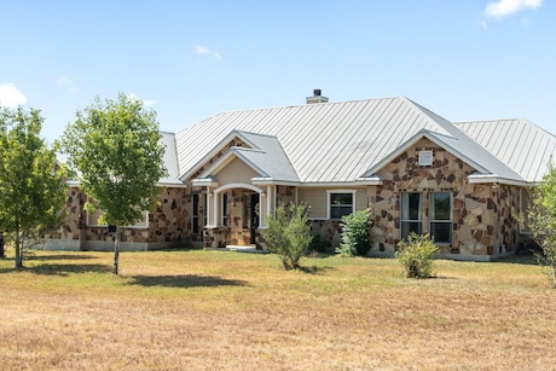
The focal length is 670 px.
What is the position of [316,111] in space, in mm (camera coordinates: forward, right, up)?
(33540, 1892, 3662)

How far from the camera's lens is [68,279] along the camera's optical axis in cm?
1821

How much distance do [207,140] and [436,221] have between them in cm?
1332

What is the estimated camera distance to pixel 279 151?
99.1 feet

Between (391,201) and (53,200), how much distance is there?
12012 millimetres

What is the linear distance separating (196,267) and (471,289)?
900cm

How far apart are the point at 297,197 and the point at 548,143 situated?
10.6 metres

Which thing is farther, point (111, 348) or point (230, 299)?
point (230, 299)

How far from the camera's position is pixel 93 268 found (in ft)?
69.3

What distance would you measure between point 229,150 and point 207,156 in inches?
59.7

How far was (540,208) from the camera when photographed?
18193mm

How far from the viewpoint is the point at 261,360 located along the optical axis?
878 centimetres

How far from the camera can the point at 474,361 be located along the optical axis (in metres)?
8.87

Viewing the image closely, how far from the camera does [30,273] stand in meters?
20.0

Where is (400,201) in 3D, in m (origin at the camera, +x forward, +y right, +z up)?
(25.18, 4.59, -0.59)

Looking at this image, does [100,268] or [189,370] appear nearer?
[189,370]

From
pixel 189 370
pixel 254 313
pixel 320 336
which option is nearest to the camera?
pixel 189 370

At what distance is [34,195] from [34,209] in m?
0.48

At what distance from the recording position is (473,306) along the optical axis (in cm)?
1341

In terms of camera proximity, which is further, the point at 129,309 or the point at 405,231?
the point at 405,231

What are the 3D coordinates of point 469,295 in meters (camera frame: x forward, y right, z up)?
(14.89, 4.26, -2.44)

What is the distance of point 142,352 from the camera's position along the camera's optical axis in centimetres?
918

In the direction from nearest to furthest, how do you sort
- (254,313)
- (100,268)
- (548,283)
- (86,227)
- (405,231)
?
(254,313), (548,283), (100,268), (405,231), (86,227)
